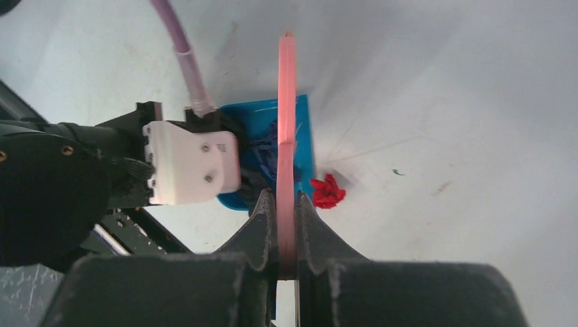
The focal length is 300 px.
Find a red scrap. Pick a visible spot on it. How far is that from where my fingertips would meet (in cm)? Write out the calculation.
Where the fingertips would meet: at (288, 197), depth ~ 14.9 cm
Red scrap: at (328, 193), depth ~ 32.3 cm
Ahead = object depth - fingertip depth = 32.3 - 14.9 = 17.4 cm
Right of the fingertips ~ 4.2 cm
Down from the fingertips ~ 1.6 cm
Straight-line distance = sqrt(ahead**2 + right**2 + down**2) = sqrt(17.4**2 + 4.2**2 + 1.6**2) = 18.0 cm
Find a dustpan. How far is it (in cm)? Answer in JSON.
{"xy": [255, 114], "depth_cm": 33.4}
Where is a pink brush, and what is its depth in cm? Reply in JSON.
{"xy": [285, 194], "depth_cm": 11.2}
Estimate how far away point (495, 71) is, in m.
0.267
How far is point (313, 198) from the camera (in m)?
0.325
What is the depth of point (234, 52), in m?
0.329
